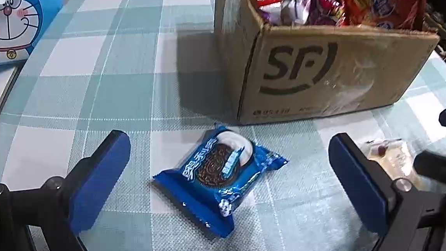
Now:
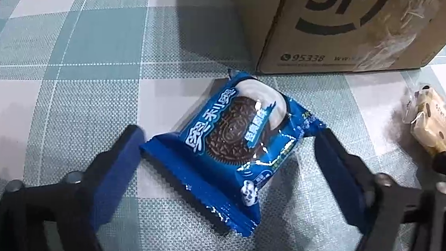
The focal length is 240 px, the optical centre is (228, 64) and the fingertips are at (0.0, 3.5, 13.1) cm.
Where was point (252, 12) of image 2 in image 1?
[231, 80]
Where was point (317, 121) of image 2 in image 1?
[280, 158]
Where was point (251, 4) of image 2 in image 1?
[230, 73]
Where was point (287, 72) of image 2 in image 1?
[262, 122]
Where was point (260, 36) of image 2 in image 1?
[235, 99]
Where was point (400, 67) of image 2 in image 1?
[368, 107]
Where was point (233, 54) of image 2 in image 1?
[220, 111]
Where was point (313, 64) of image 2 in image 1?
[281, 115]
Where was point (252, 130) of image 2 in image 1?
[227, 166]
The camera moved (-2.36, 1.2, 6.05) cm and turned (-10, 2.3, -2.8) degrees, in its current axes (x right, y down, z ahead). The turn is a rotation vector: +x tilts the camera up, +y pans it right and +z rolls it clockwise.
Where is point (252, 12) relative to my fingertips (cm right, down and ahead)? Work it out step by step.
In image 1: (231, 80)
Lens distortion: small
With the camera's turn undone = (231, 80) rotated by (10, -2.3, 2.8) degrees = (222, 38)
Disparity in x = 222 − 252 = -30 px
Pixels from centre = 222 − 228 = -6 px
Depth = (focal length × move right − pixels from centre × move ahead) ÷ disparity = (240 × (-2.36) − (-6) × 6.05) ÷ (-30) = (-566.4 − (-36.3)) ÷ (-30) = -530.1 ÷ (-30) = 17.7 cm
Right of the camera = (x − centre x) × depth ÷ focal length = (252 − 228) × 17.7 ÷ 240 = 1.8 cm
Down from the camera = (y − centre y) × depth ÷ focal length = (12 − 64) × 17.7 ÷ 240 = -3.8 cm
Offset = (right, down, depth) − fingertips = (1.8, -3.8, 17.7) − (0.0, 3.5, 13.1) = (1.8, -7.3, 4.6) cm
Between the fingers? no
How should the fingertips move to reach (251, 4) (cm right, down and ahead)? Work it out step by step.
In image 1: (230, 73)
Lens distortion: small
With the camera's turn undone = (230, 73) rotated by (10, -2.3, 2.8) degrees = (221, 31)
Disparity in x = 221 − 251 = -30 px
Pixels from centre = 221 − 228 = -7 px
Depth = (focal length × move right − pixels from centre × move ahead) ÷ disparity = (240 × (-2.36) − (-7) × 6.05) ÷ (-30) = (-566.4 − (-42.35)) ÷ (-30) = -524.05 ÷ (-30) = 17.5 cm
Right of the camera = (x − centre x) × depth ÷ focal length = (251 − 228) × 17.5 ÷ 240 = 1.7 cm
Down from the camera = (y − centre y) × depth ÷ focal length = (4 − 64) × 17.5 ÷ 240 = -4.4 cm
Offset = (right, down, depth) − fingertips = (1.7, -4.4, 17.5) − (0.0, 3.5, 13.1) = (1.7, -7.9, 4.4) cm
Between the fingers? no
